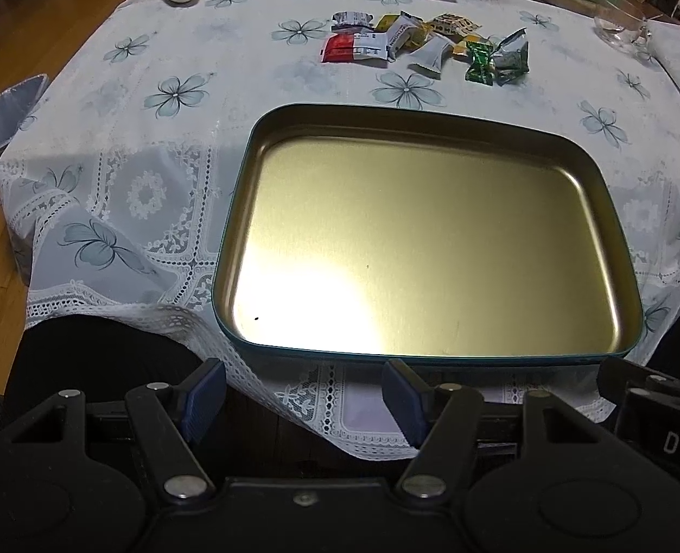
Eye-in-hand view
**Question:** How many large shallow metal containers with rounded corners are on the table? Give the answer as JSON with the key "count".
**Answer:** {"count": 1}

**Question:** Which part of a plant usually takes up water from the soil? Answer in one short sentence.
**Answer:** The roots usually take up water from the soil.

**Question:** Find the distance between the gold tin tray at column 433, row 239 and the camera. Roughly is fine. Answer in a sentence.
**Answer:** The gold tin tray at column 433, row 239 is at a depth of 30 centimetres.

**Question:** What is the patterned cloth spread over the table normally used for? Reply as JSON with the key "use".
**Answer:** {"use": "covering and protecting a table"}

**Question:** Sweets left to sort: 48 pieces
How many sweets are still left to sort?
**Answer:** There are 48 pieces left to sort.

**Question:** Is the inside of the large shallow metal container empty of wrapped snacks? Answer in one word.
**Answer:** Yes

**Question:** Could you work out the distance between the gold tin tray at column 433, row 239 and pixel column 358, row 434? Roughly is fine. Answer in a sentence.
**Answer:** A straight line from the gold tin tray at column 433, row 239 to pixel column 358, row 434 would be 15 centimetres long.

